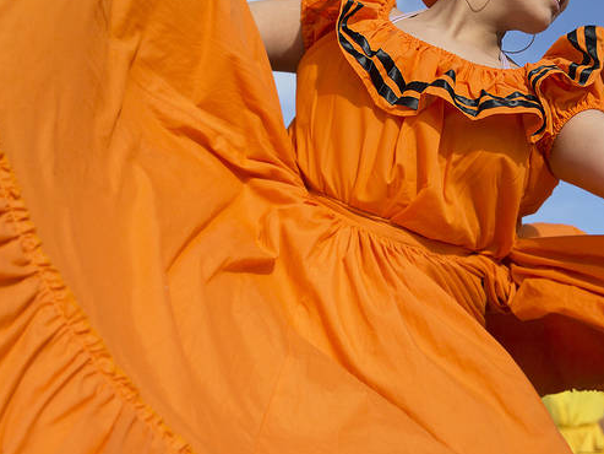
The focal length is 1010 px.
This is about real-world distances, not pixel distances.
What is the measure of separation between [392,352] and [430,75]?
703mm

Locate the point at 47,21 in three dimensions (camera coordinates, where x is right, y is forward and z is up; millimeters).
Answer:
(-401, 1566, 322)

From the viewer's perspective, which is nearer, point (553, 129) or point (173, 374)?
point (173, 374)

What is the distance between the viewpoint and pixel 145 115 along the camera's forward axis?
187 cm

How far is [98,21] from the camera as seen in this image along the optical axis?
66.8 inches

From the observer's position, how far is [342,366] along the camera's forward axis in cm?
188

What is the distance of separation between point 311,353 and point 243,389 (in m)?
0.18

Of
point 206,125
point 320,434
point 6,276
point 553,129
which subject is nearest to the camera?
point 6,276

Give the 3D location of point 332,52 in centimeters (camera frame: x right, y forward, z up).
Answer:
(7, 241, 42)

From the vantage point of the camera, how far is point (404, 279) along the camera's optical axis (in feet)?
6.88

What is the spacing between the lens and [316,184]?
89.0 inches

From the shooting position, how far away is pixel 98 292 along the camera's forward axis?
4.93 ft

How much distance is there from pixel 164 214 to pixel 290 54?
0.88 m

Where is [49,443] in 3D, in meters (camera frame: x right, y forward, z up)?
(-0.32, 1.30, -0.27)

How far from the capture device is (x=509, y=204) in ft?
7.67

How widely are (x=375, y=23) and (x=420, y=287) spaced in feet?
2.30

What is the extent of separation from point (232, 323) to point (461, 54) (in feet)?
3.37

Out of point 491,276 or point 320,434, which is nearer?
point 320,434

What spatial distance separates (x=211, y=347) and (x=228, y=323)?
9 centimetres

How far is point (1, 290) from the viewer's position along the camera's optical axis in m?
1.37

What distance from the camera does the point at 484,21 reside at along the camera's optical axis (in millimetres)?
2550

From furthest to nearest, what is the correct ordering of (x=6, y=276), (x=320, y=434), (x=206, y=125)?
(x=206, y=125) → (x=320, y=434) → (x=6, y=276)

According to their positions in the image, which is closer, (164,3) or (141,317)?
(141,317)
